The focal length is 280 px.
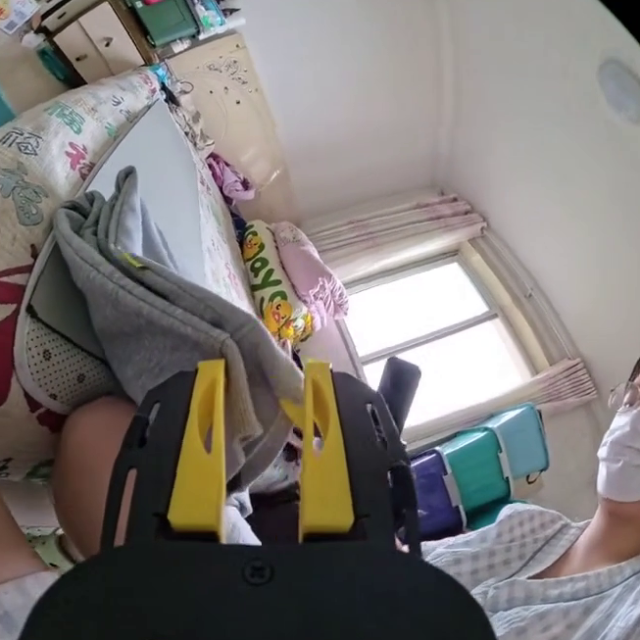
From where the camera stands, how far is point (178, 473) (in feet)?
0.199

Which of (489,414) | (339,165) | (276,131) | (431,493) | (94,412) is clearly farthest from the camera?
(339,165)

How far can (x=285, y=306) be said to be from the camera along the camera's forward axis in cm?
170.9

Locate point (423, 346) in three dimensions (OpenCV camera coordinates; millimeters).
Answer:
(922, 212, 2360)

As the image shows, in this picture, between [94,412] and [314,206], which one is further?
[314,206]

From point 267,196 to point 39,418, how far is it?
2.735 metres

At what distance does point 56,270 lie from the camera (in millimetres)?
193

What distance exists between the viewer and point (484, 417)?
1.677 m

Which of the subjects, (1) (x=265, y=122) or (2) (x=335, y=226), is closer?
(1) (x=265, y=122)

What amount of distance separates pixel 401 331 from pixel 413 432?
3.309 ft

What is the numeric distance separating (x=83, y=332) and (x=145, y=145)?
71.6cm

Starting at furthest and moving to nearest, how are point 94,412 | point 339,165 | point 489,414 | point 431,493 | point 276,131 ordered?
point 339,165
point 276,131
point 489,414
point 431,493
point 94,412

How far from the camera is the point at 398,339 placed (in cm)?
242.6

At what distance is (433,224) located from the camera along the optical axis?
2652 mm

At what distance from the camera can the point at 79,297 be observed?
0.217 m

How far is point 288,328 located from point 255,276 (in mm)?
420

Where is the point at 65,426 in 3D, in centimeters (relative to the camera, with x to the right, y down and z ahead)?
(-24.6, 10.0, 17.6)

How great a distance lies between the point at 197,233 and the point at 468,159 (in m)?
2.946

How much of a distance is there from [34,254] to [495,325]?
2.990m

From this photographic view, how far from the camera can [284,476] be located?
1.108 metres

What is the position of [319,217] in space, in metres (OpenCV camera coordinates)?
(0.017, -1.142, 2.981)

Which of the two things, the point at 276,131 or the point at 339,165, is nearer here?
the point at 276,131

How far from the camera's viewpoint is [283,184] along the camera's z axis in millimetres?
2546
